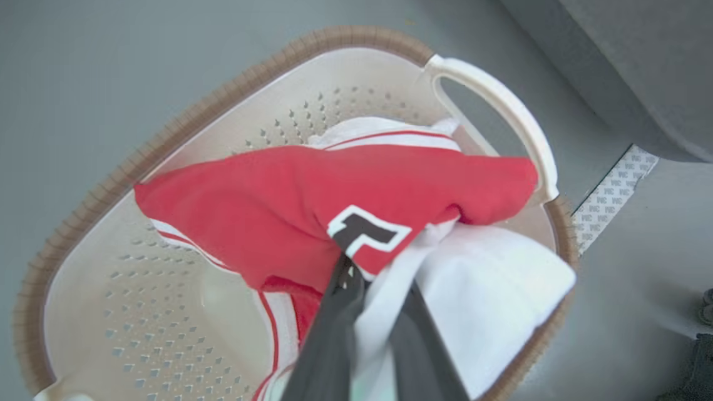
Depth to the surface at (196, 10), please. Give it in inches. The depth is 13.6 inches.
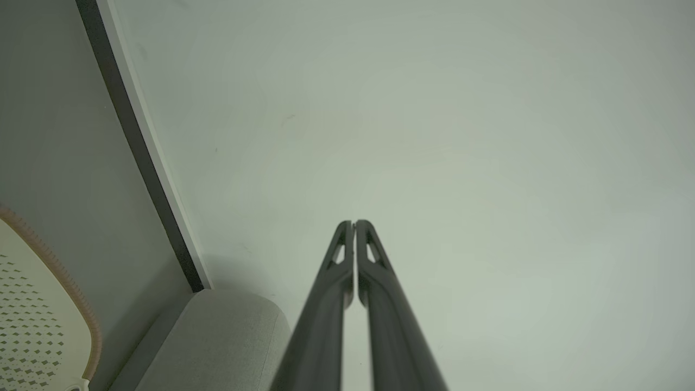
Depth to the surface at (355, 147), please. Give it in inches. The depth is 23.3 inches.
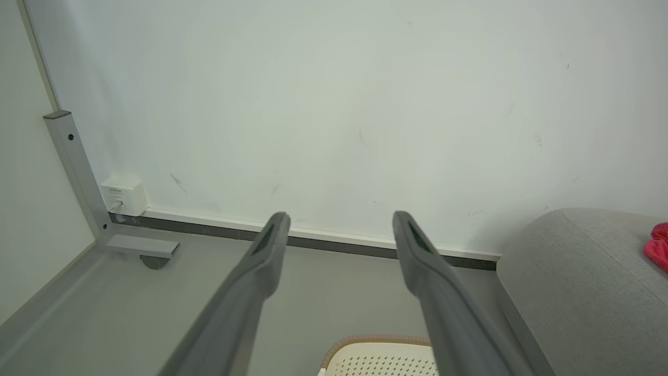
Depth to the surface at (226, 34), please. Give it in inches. The depth is 20.1 inches.
